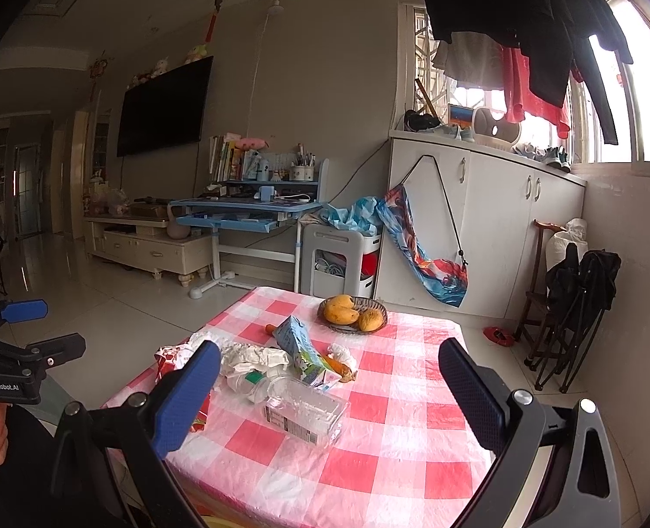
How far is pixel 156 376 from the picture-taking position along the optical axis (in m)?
0.32

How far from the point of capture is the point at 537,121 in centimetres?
119.1

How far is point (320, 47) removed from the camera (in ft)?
4.34

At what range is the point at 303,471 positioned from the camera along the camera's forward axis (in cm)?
22.1

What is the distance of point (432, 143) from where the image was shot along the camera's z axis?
45.30 inches

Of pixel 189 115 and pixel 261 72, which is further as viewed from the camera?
pixel 189 115

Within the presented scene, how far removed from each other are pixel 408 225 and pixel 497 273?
572 millimetres

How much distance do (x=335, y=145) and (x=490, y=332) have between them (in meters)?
1.42

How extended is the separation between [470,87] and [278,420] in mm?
1610

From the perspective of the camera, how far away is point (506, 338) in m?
1.20

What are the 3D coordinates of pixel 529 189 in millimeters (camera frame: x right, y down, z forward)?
(1071, -398, 1063)

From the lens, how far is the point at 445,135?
3.829 ft

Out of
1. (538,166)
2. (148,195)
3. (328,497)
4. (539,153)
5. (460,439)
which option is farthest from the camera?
(148,195)

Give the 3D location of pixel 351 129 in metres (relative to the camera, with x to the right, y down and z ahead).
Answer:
(0.156, -0.800, 1.445)

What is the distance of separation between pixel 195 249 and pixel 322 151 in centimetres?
101.6

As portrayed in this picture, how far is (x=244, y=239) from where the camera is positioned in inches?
69.84

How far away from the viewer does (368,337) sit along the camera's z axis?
19.64 inches

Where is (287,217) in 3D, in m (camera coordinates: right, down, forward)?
(-0.178, -0.220, 1.252)

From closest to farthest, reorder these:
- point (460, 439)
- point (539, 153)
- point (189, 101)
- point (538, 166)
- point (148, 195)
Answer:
point (460, 439) < point (538, 166) < point (539, 153) < point (189, 101) < point (148, 195)

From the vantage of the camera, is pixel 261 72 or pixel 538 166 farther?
pixel 261 72

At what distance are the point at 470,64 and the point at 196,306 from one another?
2.05 m

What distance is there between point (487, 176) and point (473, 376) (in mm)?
1377
